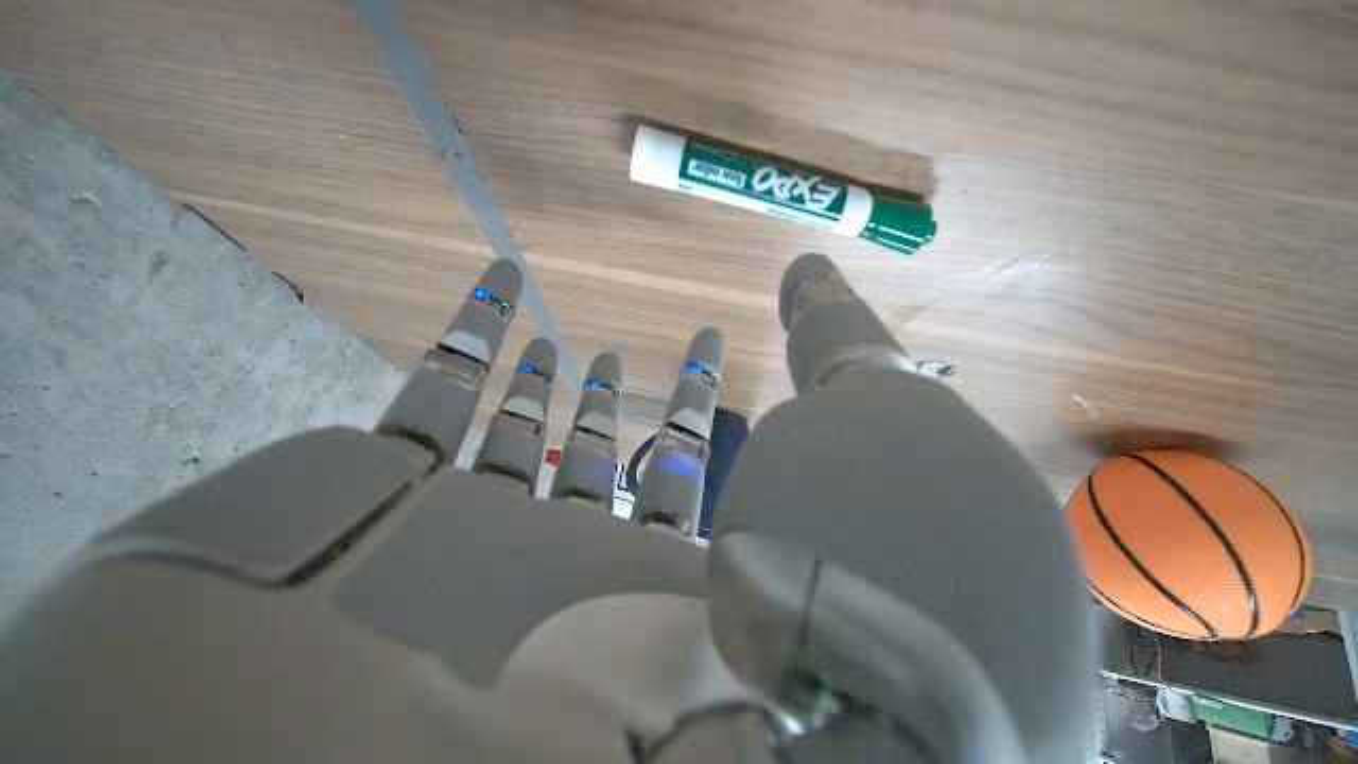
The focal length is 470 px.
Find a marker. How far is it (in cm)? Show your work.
Position in the image: (705, 170)
Endpoints: (633, 151), (934, 233)
Apparent size = √((934 - 633)² + (233 - 151)²) = 312 px
True size ≈ 11.8 cm
Distance = focal length × true size / apparent size = 470 × 11.8 / 312 = 17.8 cm
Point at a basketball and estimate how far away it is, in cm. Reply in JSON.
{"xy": [1191, 540], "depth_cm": 28.2}
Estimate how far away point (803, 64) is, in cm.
14.8
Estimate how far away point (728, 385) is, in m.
0.39
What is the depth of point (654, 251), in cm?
24.7
